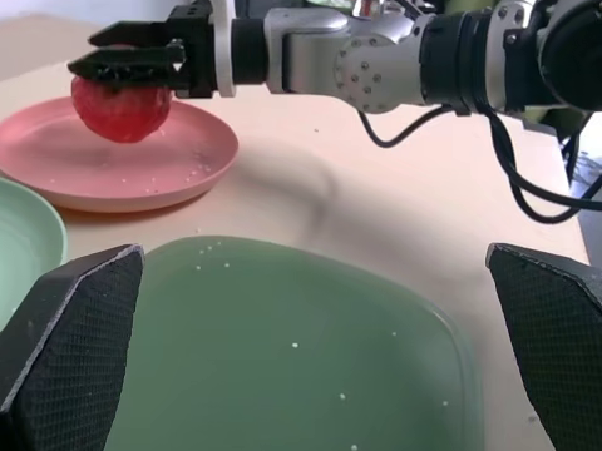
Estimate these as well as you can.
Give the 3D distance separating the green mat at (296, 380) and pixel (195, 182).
20.0cm.
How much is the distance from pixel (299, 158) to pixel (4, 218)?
25.2cm.
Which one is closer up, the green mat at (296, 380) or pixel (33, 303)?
Pixel (33, 303).
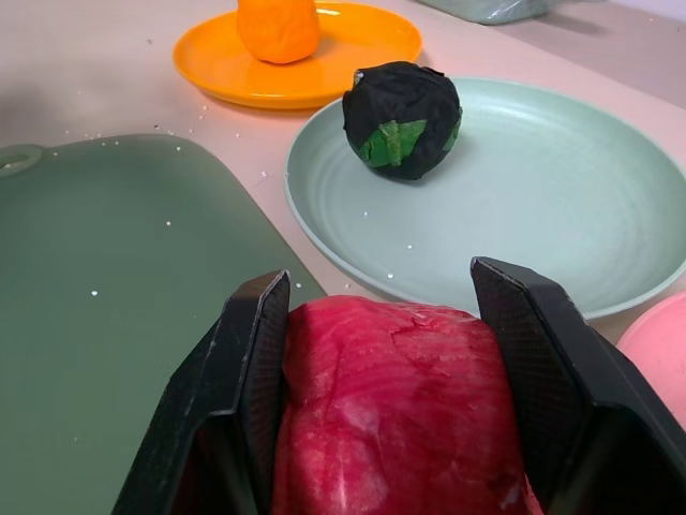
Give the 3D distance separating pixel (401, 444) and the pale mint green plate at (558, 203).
19.6cm.
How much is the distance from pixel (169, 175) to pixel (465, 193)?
16.6cm.
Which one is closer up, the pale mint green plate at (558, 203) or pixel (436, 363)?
Pixel (436, 363).
